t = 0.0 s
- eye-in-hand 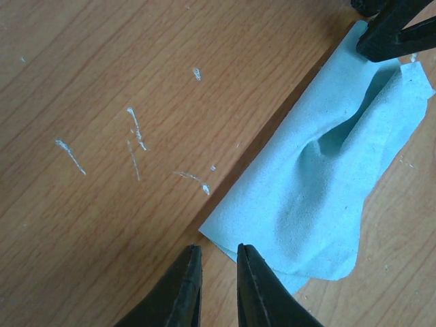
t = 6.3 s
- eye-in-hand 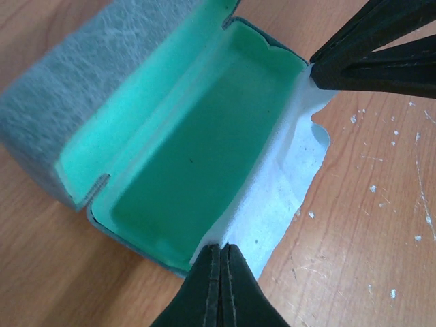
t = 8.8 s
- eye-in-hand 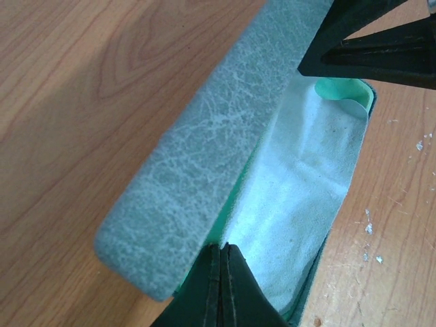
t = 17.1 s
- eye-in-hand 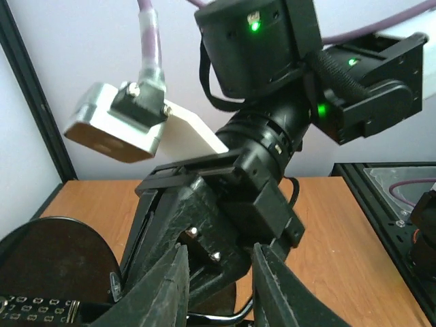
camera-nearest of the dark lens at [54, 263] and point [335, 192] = the dark lens at [54, 263]
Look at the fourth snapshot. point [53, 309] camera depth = 4 inches
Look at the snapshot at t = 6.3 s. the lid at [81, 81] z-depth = 2 inches
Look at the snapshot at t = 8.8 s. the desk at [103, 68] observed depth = 6 inches
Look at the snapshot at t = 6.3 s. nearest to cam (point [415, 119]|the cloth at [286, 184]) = the cloth at [286, 184]
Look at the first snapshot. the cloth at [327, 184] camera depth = 5 inches
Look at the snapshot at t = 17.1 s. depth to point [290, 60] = 7 inches
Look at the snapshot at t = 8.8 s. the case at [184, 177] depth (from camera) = 2 inches
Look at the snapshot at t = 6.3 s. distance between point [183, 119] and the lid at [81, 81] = 4 inches
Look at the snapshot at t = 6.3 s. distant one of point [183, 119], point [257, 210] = point [183, 119]
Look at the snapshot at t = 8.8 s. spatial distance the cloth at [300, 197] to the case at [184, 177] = 4 inches
